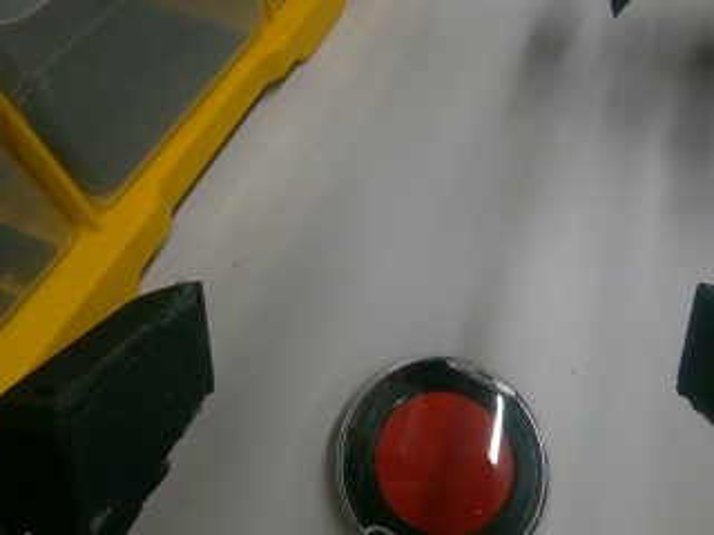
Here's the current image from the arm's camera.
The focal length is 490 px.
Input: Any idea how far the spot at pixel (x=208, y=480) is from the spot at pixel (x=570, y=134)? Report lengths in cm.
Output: Estimated: 21.0 cm.
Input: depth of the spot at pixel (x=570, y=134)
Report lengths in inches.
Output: 8.9 in, roughly.
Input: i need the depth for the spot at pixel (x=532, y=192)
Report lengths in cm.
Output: 20.7 cm from the camera.
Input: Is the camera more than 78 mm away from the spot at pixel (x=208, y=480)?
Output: yes
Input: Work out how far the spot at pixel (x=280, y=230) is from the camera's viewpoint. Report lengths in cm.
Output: Looks like 19.7 cm.
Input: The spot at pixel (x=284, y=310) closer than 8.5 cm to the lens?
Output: no
